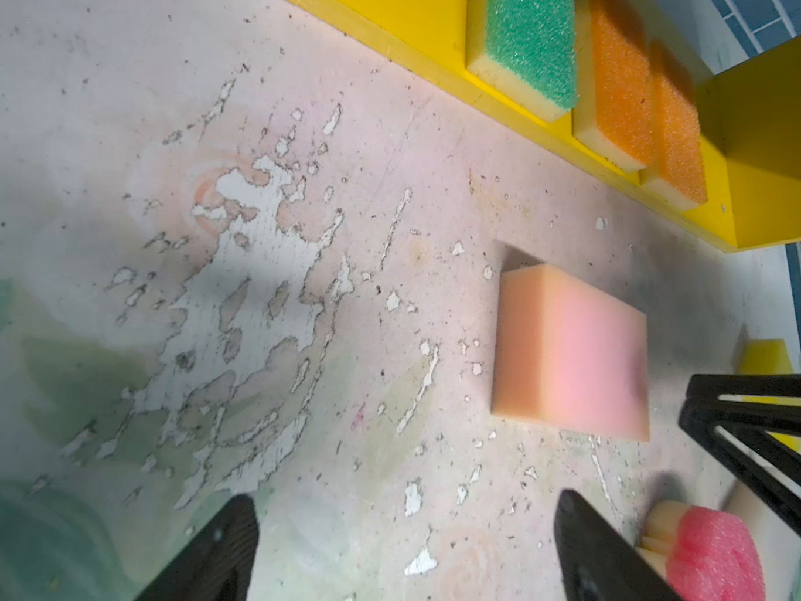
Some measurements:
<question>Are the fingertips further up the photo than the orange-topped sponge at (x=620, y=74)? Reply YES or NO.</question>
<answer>NO</answer>
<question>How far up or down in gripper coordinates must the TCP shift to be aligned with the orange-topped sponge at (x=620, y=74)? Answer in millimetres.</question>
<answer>Up by 85 millimetres</answer>
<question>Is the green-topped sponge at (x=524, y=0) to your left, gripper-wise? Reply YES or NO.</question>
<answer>NO</answer>
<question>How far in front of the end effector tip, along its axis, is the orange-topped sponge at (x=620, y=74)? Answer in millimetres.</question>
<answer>234 millimetres</answer>
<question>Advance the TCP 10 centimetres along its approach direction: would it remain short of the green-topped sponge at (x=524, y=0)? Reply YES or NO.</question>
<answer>YES</answer>
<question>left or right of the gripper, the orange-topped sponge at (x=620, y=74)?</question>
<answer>Right</answer>
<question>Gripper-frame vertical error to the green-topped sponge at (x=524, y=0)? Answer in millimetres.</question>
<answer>Up by 118 millimetres</answer>
